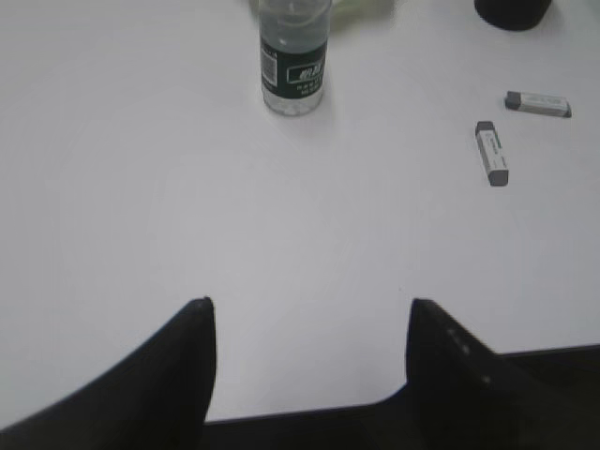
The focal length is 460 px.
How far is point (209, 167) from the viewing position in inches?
16.27

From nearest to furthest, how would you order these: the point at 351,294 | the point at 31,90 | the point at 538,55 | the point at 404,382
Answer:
the point at 404,382, the point at 351,294, the point at 31,90, the point at 538,55

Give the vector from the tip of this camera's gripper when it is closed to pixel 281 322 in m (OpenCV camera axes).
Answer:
(-0.017, 0.051, 0.225)

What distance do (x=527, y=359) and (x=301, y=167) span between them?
234 mm

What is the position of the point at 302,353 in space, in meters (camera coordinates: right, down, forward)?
(0.001, 0.105, 0.334)

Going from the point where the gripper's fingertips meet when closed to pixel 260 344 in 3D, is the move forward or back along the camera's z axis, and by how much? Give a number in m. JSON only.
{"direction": "forward", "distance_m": 0.216}

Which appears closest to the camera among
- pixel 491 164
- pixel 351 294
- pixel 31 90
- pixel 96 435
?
pixel 96 435

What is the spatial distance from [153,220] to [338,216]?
0.155 m

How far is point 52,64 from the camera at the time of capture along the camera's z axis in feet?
1.534

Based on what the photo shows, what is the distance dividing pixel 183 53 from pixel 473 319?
0.376 m

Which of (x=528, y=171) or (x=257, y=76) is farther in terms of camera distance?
(x=257, y=76)

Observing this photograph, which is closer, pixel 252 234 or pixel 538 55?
pixel 252 234

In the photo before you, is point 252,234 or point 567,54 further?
point 567,54

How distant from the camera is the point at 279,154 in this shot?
423 millimetres

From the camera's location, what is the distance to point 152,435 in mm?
76

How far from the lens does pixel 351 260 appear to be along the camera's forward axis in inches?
14.68

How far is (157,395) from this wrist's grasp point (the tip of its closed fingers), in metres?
0.049

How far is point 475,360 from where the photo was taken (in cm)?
8.7

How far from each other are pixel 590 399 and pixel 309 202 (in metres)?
0.253

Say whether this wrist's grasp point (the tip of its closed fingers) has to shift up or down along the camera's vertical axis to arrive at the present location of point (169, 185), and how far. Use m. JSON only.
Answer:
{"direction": "up", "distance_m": 0.055}

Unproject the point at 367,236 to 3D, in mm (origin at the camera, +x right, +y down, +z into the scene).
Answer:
(56, 24, 384)

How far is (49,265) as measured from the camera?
0.361 m

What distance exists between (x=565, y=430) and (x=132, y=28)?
20.98 inches

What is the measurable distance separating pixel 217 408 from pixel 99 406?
0.265 meters

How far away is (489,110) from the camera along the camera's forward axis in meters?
0.459

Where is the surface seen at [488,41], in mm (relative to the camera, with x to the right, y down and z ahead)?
(206, -181, 508)

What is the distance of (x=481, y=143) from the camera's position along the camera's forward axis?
0.432 meters
